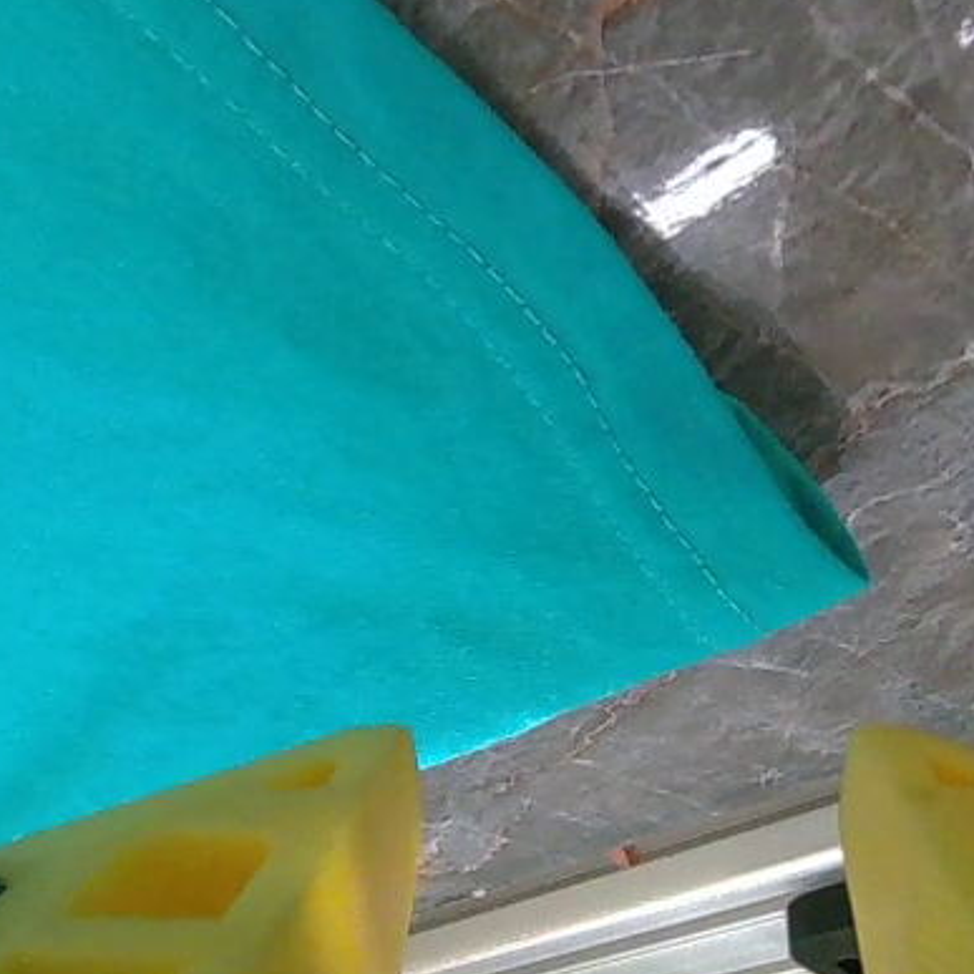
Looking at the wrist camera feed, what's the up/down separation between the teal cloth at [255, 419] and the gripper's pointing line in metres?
0.020 m up in the tool frame.
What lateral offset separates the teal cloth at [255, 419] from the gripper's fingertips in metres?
0.044 m left, approximately.
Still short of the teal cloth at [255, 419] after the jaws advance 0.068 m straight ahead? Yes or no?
no
